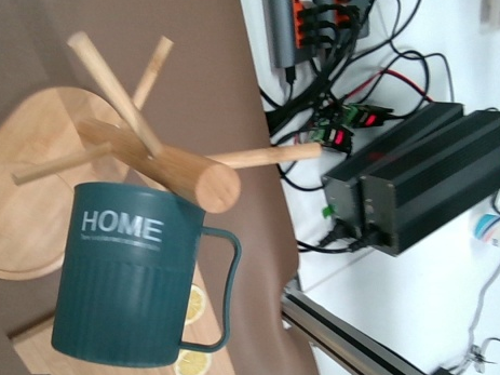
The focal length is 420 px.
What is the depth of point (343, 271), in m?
0.729
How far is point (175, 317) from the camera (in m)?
0.245
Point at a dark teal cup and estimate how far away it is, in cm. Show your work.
Pixel: (133, 236)
Opposite edges: (135, 366), (163, 192)
Size in pixels = sqrt((163 - 135)^2 + (366 - 192)^2) = 176 px
True size: about 9.6 cm
Distance = focal length * true size / size in pixels = 420 * 9.6 / 176 = 22.9 cm
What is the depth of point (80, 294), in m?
0.223
